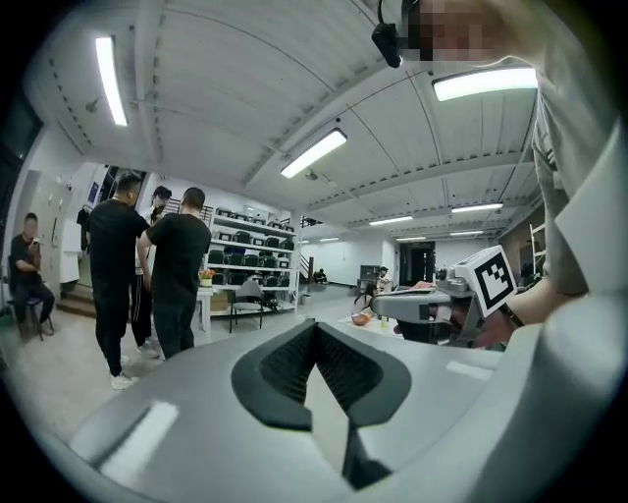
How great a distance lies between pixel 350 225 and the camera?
544.5 centimetres

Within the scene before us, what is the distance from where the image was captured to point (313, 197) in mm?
3933

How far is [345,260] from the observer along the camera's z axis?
19.009ft

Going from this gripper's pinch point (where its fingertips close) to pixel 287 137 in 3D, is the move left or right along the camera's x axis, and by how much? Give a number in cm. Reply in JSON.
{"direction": "left", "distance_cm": 36.1}

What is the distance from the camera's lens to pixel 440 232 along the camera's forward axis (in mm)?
4614

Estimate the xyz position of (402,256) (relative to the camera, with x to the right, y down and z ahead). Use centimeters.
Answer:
(371.5, 39.4, 555.5)

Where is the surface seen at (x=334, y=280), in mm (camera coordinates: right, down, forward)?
(891, 1380, 6036)

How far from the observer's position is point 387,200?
3650 millimetres

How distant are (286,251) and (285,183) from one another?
158.7 cm

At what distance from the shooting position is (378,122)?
146.2 centimetres

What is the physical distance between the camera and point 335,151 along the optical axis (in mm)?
2153

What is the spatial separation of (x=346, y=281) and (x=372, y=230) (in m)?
2.25

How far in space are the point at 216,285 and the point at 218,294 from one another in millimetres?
176

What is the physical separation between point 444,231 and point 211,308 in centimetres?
738.6

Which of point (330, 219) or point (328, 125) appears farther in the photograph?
point (330, 219)

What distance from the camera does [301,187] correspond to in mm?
3390

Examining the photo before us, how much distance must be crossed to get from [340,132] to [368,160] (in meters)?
1.12

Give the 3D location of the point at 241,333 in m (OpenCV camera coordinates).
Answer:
(-1.120, 1.366, 2.022)

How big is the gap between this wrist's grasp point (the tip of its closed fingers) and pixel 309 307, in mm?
4200

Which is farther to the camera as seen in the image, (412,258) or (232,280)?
(412,258)

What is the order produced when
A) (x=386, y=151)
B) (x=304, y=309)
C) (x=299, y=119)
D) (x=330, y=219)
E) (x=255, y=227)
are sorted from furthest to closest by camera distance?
(x=330, y=219) → (x=304, y=309) → (x=255, y=227) → (x=386, y=151) → (x=299, y=119)

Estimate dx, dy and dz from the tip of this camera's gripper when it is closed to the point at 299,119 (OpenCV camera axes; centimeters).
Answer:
(-17.4, -170.5, 144.6)

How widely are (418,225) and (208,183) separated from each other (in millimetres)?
6652

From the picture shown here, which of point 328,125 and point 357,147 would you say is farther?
point 357,147

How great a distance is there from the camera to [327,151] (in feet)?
5.51

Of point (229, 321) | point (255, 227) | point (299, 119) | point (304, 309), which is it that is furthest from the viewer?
point (304, 309)

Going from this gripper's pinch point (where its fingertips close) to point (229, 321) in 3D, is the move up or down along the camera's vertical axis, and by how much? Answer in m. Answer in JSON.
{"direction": "down", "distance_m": 1.316}
